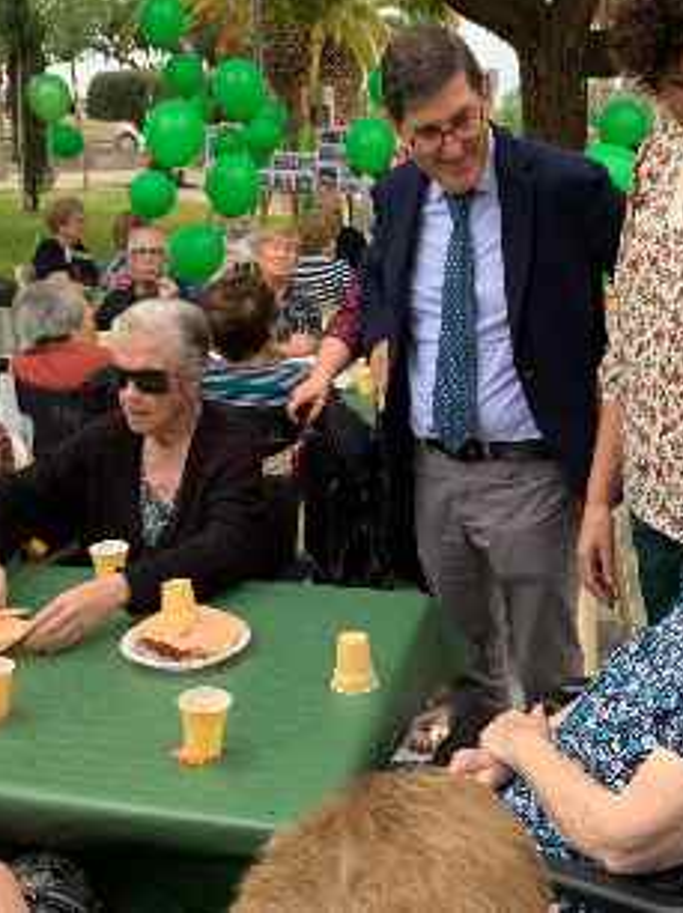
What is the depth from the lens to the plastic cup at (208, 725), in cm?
206.8
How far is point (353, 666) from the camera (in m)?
2.328
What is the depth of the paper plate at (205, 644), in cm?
244.7
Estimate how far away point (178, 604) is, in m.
2.586
